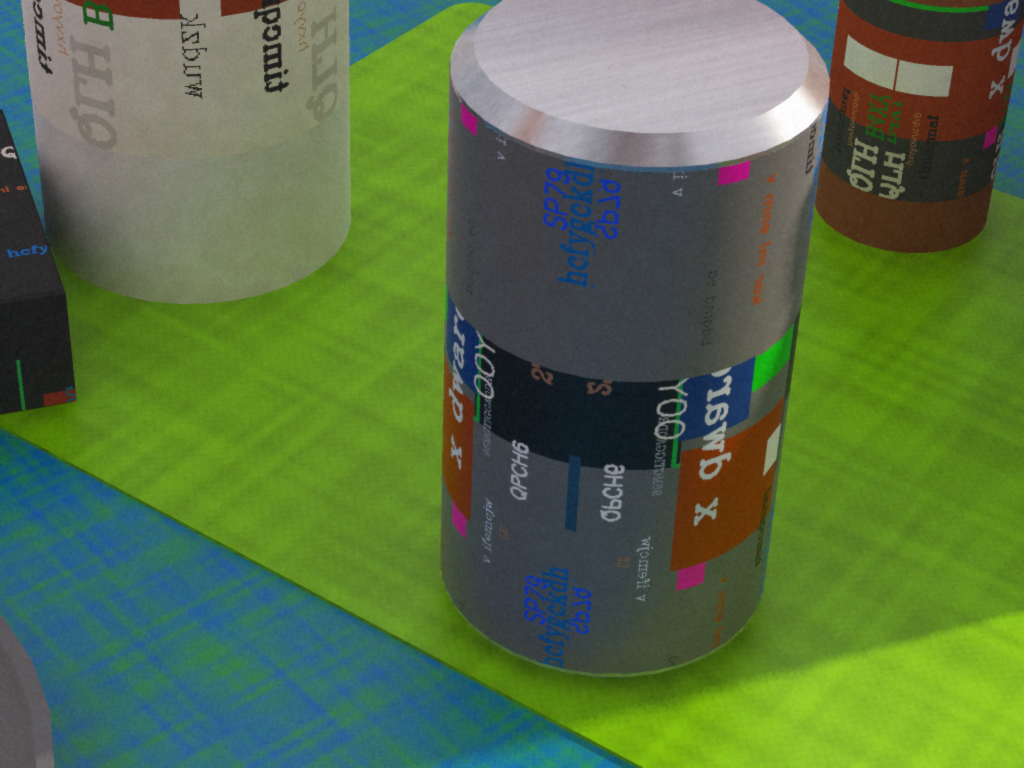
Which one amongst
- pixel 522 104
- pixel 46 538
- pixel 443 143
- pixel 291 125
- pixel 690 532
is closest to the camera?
pixel 522 104

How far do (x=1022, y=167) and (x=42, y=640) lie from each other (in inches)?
11.73

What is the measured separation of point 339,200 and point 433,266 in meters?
0.028

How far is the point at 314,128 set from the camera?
0.528 metres

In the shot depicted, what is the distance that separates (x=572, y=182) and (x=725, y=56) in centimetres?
4.0

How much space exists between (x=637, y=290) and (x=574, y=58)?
4.2 cm

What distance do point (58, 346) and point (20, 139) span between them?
0.121 metres

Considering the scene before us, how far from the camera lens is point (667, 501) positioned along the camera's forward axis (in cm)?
41.1

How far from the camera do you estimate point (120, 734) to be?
0.426 m

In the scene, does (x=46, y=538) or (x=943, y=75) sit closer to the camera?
(x=46, y=538)

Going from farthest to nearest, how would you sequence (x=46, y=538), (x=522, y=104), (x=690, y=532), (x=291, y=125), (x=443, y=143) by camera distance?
(x=443, y=143), (x=291, y=125), (x=46, y=538), (x=690, y=532), (x=522, y=104)

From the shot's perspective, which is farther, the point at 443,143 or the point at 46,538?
the point at 443,143

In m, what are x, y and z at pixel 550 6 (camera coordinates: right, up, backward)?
(0.007, 0.067, -0.403)

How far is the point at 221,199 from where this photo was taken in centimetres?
52.3

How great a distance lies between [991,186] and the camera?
570 mm

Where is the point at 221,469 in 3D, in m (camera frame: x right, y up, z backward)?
(-0.063, -0.018, -0.489)

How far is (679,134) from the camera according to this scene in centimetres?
36.9

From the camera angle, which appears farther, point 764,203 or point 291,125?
point 291,125

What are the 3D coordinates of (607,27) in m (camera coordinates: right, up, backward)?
(0.017, 0.062, -0.397)

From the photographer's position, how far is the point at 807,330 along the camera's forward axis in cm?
53.8

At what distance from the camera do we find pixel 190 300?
0.538 m

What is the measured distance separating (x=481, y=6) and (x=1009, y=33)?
18.3 cm

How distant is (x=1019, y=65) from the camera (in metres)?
0.650
